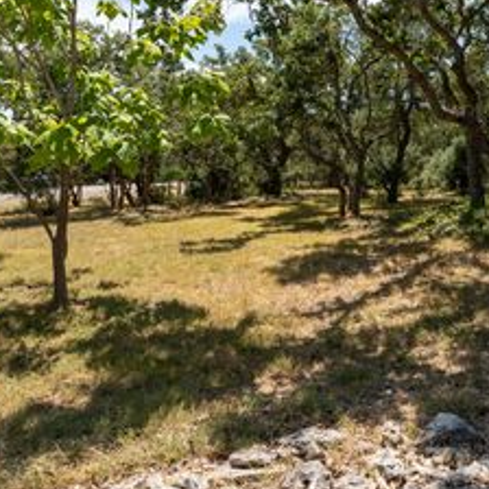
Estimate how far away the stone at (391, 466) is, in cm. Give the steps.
Endpoints: (378, 450), (404, 477)
True size ≈ 21.6 cm
Size in pixels = √((404 - 378)² + (477 - 450)²) = 37 px
Focal length ≈ 520 px
Depth = focal length × true size / size in pixels = 520 × 21.6 / 37 = 303.6 cm
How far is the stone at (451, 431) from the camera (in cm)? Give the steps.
Endpoints: (422, 439), (480, 435)
True size ≈ 35.5 cm
Size in pixels = √((480 - 422)² + (439 - 435)²) = 58 px
Depth = focal length × true size / size in pixels = 520 × 35.5 / 58 = 318.3 cm
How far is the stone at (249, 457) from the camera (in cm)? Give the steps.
Endpoints: (227, 460), (277, 454)
True size ≈ 29.6 cm
Size in pixels = √((277 - 227)² + (460 - 454)²) = 50 px
Depth = focal length × true size / size in pixels = 520 × 29.6 / 50 = 307.8 cm
